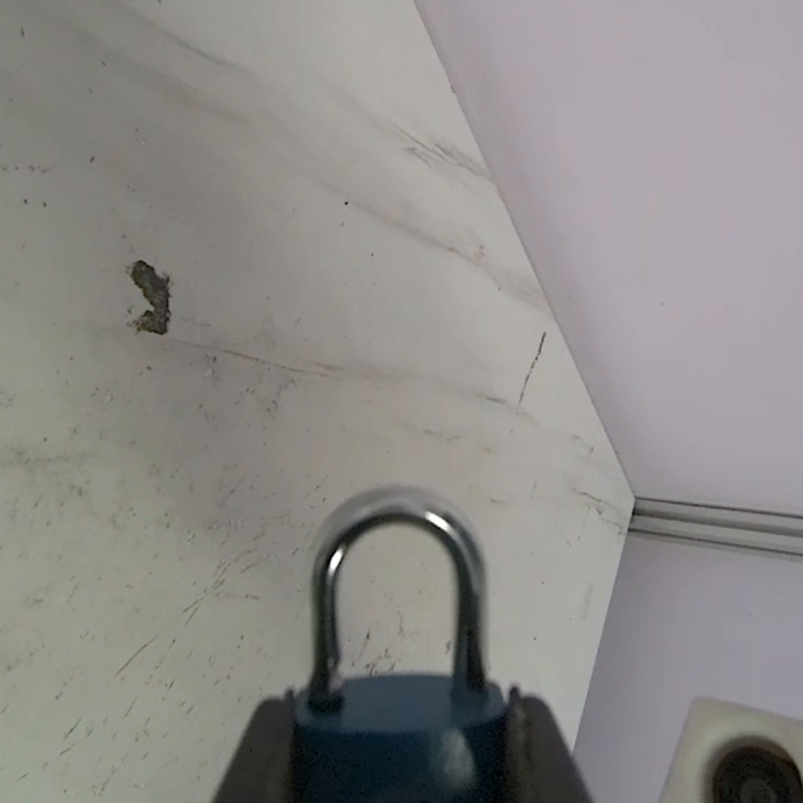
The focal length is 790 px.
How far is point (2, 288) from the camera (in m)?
0.291
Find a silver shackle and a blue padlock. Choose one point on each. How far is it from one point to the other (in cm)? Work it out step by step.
Silver shackle: at (391, 505), depth ≈ 10.1 cm
Blue padlock: at (398, 742), depth ≈ 8.3 cm
Offset in the image plane ≈ 1.9 cm
Depth offset = 10.1 - 8.3 = 1.8 cm
Distance = sqrt(offset in the image plane^2 + depth offset^2) = sqrt(1.9^2 + 1.8^2) = 2.6 cm
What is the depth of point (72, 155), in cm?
31.5
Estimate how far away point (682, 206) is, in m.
0.575
